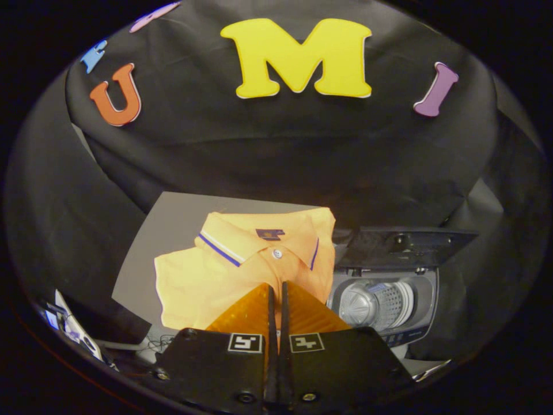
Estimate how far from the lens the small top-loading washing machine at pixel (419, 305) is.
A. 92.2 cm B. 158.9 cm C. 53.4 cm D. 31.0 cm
D

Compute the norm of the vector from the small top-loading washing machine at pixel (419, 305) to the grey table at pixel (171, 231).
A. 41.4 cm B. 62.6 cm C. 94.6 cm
B

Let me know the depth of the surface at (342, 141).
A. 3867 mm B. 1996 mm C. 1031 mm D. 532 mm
D

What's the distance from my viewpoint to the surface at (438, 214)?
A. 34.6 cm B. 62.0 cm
B

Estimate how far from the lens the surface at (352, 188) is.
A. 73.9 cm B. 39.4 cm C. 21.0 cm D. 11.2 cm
A

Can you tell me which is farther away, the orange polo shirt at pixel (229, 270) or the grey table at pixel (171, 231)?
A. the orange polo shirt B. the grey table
B

